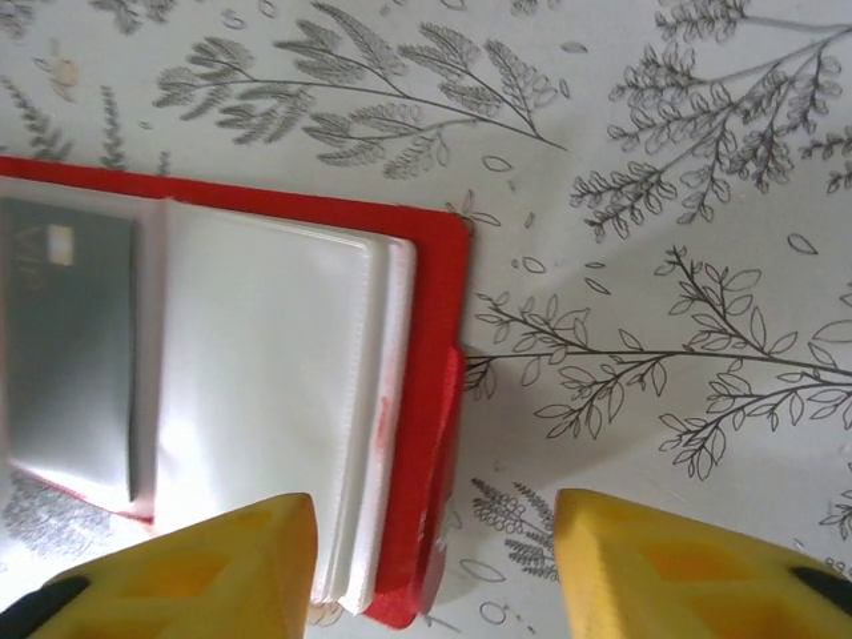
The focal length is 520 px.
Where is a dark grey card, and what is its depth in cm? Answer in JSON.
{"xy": [69, 292], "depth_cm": 14.9}
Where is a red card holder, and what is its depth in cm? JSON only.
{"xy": [409, 573], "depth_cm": 13.0}
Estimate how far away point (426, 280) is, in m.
0.121
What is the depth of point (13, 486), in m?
0.188
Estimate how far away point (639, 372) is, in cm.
10.9
